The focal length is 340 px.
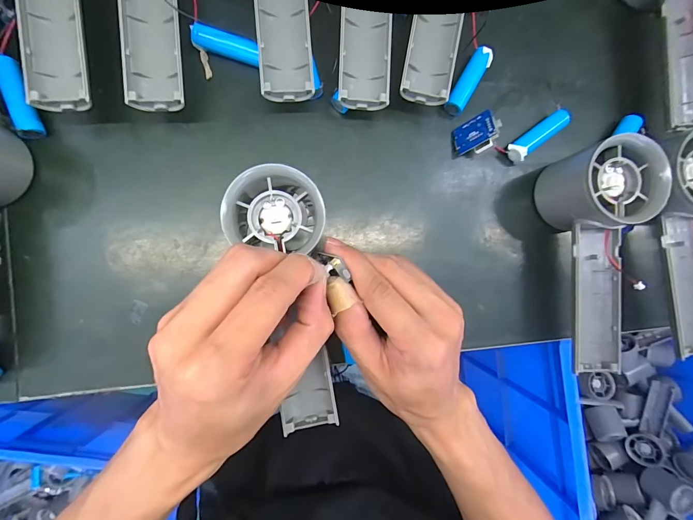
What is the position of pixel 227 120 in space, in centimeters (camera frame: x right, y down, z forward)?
(-8.6, -10.0, 24.4)

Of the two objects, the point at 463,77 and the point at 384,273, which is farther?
the point at 463,77

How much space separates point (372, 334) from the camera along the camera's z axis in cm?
19.7

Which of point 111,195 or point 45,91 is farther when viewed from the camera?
point 111,195

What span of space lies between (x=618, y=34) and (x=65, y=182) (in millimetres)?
445

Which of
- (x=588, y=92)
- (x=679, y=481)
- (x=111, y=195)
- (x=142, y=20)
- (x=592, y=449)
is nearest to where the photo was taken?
(x=142, y=20)

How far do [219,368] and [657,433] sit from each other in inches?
34.04

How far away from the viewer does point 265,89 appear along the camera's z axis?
21.8cm

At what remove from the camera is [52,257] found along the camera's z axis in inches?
9.18

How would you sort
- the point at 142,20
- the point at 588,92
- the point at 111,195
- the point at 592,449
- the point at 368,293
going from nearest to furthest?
the point at 368,293
the point at 142,20
the point at 111,195
the point at 588,92
the point at 592,449

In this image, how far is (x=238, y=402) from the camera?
14.6cm

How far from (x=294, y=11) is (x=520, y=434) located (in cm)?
57.1

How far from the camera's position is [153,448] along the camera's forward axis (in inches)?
7.09

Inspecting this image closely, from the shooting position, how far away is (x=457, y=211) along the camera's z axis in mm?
260

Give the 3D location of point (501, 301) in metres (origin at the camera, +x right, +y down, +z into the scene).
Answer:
(0.122, 0.033, 0.264)

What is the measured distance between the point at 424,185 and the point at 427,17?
11.4 cm

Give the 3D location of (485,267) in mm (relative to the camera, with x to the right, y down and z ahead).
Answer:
(108, 6, 262)

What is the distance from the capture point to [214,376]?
13.2 centimetres

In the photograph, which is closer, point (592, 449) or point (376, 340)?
point (376, 340)

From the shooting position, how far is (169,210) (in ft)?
0.814

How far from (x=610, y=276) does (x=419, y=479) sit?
9.40 inches

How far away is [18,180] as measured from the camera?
8.48 inches

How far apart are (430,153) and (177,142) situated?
186 mm
